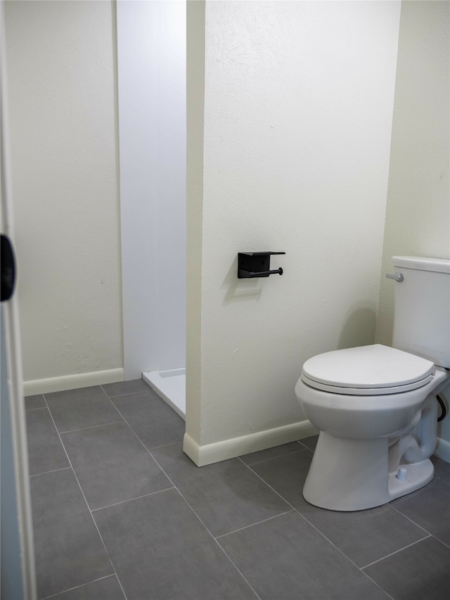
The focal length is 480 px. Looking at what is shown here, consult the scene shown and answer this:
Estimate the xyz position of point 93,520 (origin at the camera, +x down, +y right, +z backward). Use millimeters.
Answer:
(701, -417, -1527)

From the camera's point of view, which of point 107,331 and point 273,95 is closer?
point 273,95

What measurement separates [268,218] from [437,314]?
28.2 inches

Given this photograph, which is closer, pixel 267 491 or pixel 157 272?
pixel 267 491

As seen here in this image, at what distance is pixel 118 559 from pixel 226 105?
4.81ft

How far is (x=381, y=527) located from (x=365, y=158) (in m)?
1.41

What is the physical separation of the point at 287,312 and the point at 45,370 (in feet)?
4.50

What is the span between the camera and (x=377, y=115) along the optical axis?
2004 millimetres

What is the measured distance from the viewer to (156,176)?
8.50 feet

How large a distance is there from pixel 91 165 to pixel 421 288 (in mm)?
1686

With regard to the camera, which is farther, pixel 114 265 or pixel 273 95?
pixel 114 265

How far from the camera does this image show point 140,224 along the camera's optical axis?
2.59m

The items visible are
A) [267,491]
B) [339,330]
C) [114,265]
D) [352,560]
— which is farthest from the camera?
[114,265]

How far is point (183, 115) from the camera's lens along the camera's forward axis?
260cm

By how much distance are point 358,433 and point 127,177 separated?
1730 millimetres

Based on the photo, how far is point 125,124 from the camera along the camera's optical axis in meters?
2.46

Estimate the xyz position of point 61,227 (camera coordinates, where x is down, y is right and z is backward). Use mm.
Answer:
(-369, -832, -2441)

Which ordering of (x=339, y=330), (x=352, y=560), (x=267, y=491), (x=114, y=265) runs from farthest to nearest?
(x=114, y=265)
(x=339, y=330)
(x=267, y=491)
(x=352, y=560)

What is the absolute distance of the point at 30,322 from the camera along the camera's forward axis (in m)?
2.46

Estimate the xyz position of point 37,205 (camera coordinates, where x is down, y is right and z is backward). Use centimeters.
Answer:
(-47, -93, -237)

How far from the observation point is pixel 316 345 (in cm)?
205

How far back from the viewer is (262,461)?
189cm

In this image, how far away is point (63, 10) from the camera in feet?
7.43
